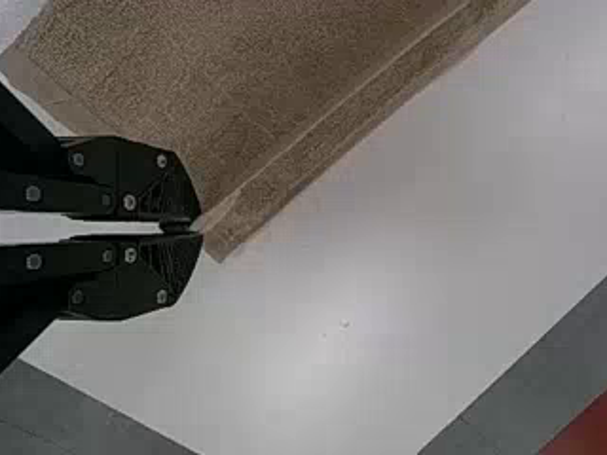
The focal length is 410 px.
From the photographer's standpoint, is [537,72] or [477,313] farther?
[477,313]

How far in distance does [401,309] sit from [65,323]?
24.1 cm

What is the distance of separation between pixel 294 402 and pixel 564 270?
0.261 m

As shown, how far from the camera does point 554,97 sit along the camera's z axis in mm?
297

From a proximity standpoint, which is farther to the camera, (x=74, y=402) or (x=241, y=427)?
(x=74, y=402)

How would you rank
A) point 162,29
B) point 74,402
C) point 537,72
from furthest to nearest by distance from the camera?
point 74,402, point 537,72, point 162,29

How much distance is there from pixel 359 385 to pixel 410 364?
1.88 inches

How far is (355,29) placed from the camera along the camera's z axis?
26.1 centimetres

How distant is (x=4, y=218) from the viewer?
0.864ft

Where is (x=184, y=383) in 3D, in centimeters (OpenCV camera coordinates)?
(-8.7, 11.7, 31.5)

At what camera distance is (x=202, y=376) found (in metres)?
0.316

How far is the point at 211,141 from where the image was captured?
0.269m

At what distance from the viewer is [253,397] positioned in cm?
33.0

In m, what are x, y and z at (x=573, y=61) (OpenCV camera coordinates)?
(0.204, -0.125, 0.291)

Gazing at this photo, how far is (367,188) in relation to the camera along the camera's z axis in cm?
29.6

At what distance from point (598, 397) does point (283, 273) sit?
1.945 m

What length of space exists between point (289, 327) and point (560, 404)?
177.8 centimetres

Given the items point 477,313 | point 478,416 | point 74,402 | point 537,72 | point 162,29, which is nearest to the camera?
point 162,29

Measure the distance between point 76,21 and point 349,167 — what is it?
181mm

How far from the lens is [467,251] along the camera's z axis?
32.6 centimetres

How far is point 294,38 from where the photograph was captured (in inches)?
10.11

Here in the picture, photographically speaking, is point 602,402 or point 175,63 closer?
point 175,63

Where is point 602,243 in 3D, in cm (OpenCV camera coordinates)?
(26.8, 1.5, 34.4)
